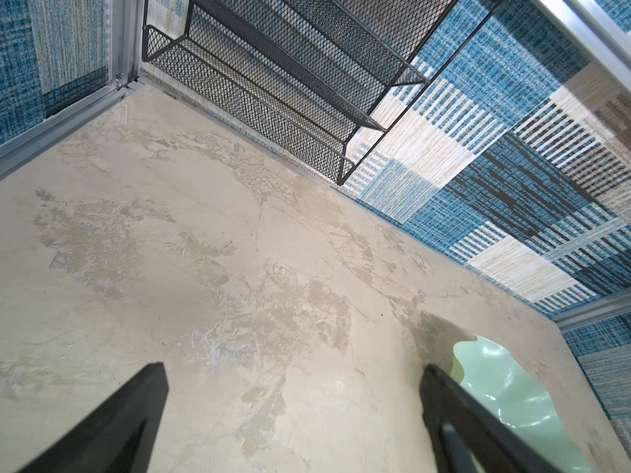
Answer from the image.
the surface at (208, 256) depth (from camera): 32.2cm
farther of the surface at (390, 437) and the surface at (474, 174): the surface at (474, 174)
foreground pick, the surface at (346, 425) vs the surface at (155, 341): the surface at (155, 341)
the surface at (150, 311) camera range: 25.4cm
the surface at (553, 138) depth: 50.5cm
